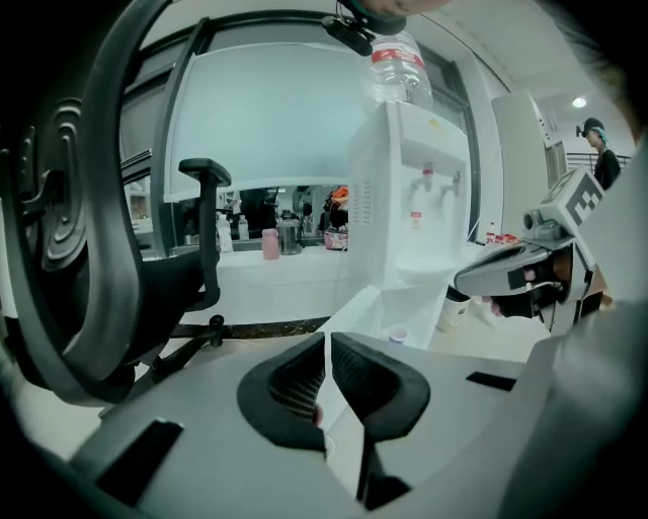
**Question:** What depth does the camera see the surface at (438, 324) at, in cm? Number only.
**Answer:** 66.0

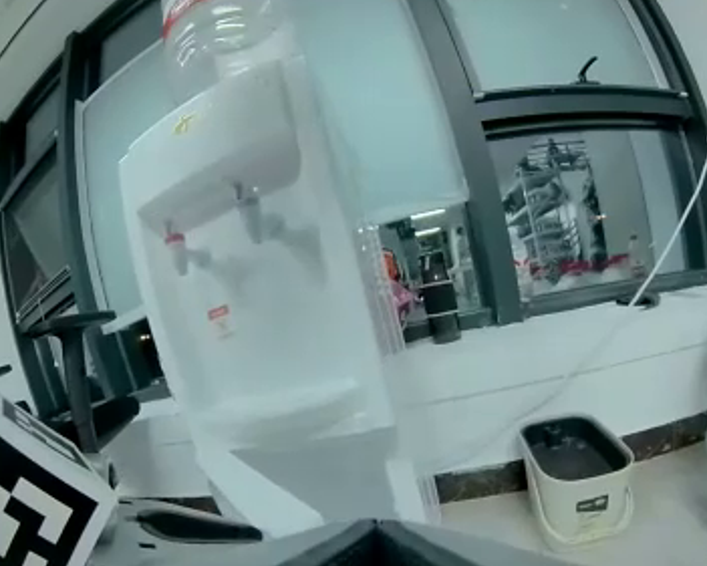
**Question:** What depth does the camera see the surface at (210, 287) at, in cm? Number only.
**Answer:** 38.7

